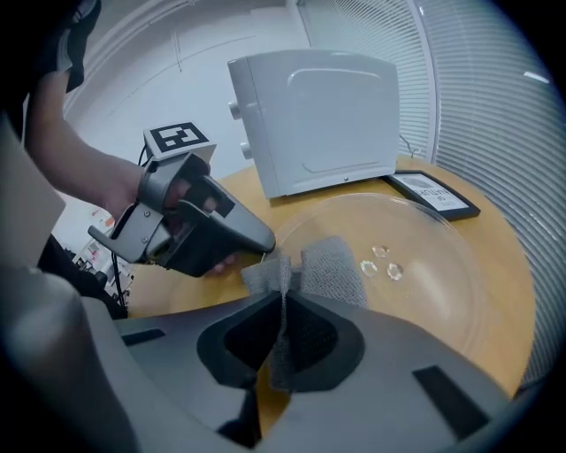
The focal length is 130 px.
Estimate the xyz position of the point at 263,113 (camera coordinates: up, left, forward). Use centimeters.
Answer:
(16.3, 3.0, 15.9)

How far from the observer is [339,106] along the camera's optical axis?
16.0 centimetres

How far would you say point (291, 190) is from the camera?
0.786 ft

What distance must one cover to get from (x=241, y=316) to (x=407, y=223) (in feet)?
0.682

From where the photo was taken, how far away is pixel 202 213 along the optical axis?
0.351 ft

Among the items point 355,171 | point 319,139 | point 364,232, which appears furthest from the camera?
point 355,171

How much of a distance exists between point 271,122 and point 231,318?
230 millimetres

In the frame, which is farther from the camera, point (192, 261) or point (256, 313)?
point (192, 261)

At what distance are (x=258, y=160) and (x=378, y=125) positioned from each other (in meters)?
0.227

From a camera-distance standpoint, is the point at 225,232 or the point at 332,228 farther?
the point at 332,228

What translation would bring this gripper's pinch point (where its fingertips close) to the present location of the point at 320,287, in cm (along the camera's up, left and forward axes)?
(-0.2, -3.9, 0.4)

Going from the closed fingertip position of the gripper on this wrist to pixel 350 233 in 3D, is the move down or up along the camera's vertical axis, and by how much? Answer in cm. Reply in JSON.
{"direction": "up", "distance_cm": 4.4}

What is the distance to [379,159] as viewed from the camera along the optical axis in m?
0.220

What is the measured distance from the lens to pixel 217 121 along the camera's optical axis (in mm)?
883

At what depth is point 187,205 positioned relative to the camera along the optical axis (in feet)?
0.340

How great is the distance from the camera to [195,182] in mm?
110

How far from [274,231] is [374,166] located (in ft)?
0.780

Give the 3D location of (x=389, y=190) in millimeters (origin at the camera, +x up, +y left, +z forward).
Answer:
(71, -213, 225)

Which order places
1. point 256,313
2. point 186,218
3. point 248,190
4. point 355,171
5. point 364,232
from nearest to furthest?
1. point 256,313
2. point 186,218
3. point 364,232
4. point 355,171
5. point 248,190

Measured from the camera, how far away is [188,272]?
0.135m

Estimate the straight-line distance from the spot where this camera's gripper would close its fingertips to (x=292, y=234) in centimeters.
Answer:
8.7

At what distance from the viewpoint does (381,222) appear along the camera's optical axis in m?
0.155

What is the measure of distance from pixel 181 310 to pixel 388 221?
0.965 ft

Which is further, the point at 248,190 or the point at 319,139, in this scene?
the point at 248,190

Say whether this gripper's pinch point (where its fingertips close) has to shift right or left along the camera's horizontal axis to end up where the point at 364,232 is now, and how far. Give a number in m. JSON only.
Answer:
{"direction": "right", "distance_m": 0.109}

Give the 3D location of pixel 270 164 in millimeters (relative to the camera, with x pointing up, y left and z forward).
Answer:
(101, 22, 207)

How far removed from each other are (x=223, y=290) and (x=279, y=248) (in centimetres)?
8.6
